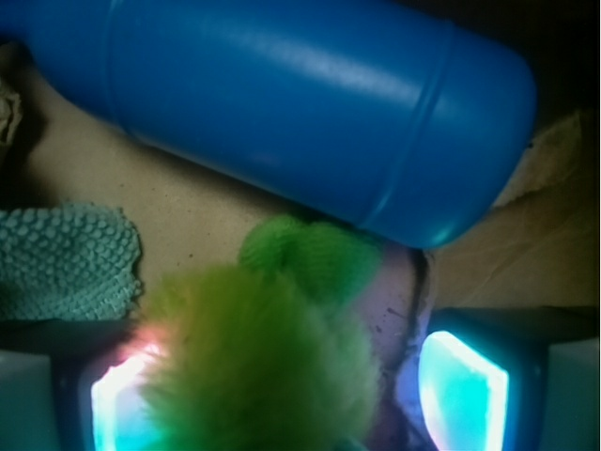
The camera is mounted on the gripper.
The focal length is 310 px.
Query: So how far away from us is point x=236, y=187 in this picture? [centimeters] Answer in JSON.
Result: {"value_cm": 8.8}
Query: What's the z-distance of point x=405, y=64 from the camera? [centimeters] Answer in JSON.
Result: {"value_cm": 5.4}
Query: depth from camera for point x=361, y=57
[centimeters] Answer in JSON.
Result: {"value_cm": 5.5}
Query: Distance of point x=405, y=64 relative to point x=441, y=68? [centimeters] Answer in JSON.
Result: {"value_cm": 0.7}
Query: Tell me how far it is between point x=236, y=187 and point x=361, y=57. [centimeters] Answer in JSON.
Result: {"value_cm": 4.7}
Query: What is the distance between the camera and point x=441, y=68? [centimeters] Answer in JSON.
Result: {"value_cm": 5.4}
